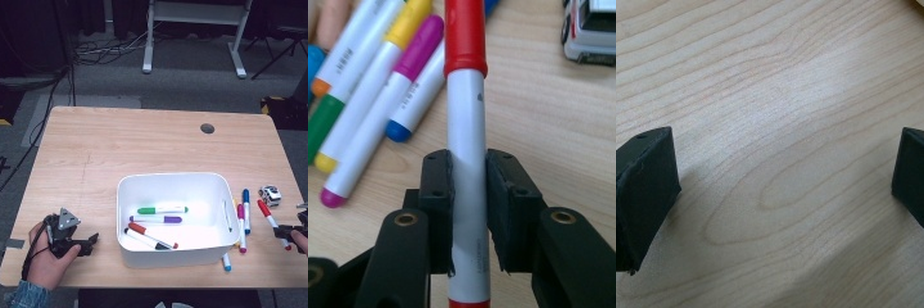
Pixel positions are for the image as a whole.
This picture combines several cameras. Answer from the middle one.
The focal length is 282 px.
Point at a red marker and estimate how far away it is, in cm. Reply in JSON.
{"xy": [466, 119], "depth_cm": 10.6}
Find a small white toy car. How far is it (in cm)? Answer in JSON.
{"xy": [608, 22], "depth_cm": 14.3}
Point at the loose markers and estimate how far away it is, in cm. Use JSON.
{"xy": [377, 95], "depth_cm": 17.4}
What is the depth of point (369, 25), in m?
0.19
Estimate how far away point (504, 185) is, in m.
0.08
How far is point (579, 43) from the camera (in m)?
0.16
